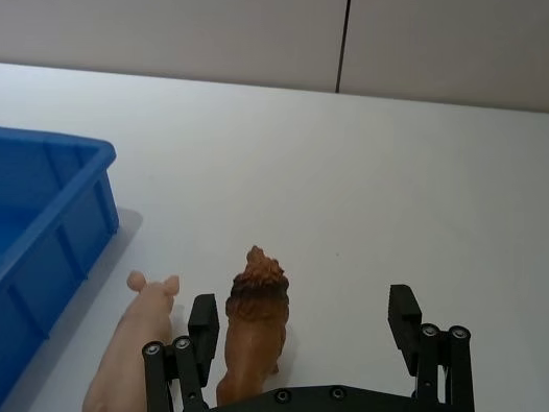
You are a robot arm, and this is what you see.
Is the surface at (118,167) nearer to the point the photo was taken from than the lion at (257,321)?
Nope
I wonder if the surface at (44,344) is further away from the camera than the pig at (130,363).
Yep
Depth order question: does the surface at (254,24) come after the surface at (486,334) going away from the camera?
Yep
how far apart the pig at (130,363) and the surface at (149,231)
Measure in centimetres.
15.0
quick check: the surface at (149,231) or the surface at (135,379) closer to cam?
surface at (135,379)
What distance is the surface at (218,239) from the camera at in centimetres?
32.7
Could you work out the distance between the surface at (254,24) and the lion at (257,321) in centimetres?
40.8
